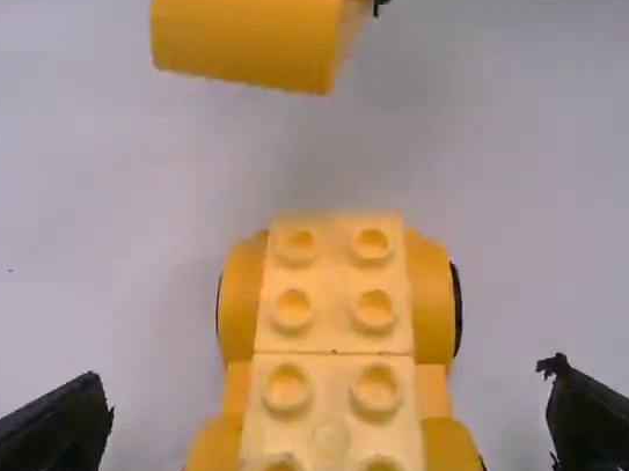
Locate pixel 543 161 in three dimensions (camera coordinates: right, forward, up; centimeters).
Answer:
(9.1, 17.5, 2.9)

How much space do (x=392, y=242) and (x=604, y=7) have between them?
24.8 cm

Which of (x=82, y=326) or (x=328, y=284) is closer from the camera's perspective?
(x=328, y=284)

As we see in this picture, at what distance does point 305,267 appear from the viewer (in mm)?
101

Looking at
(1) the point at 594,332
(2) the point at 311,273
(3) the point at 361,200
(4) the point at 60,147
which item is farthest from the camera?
(4) the point at 60,147

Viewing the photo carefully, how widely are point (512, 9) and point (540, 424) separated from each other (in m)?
0.233

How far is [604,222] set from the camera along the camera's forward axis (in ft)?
0.508

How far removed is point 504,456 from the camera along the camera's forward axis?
0.364ft

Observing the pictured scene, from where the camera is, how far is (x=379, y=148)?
0.184 metres

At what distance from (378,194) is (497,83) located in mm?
94

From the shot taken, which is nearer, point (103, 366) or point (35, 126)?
point (103, 366)

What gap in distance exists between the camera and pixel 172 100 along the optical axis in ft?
0.699

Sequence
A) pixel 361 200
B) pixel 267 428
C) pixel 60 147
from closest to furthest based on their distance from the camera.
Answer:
1. pixel 267 428
2. pixel 361 200
3. pixel 60 147

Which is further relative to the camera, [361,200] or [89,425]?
[361,200]

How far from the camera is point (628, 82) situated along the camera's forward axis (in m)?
0.205

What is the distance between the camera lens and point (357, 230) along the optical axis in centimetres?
10.6

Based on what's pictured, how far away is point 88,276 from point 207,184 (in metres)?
0.053

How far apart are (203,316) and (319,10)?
0.098 m

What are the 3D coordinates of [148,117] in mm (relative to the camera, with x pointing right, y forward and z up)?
(-75, 205, 53)

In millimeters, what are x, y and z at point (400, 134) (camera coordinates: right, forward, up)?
(36, 189, 42)

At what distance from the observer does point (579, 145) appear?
0.180 meters

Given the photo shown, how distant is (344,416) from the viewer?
0.080m

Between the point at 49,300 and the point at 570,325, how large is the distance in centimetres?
16.2
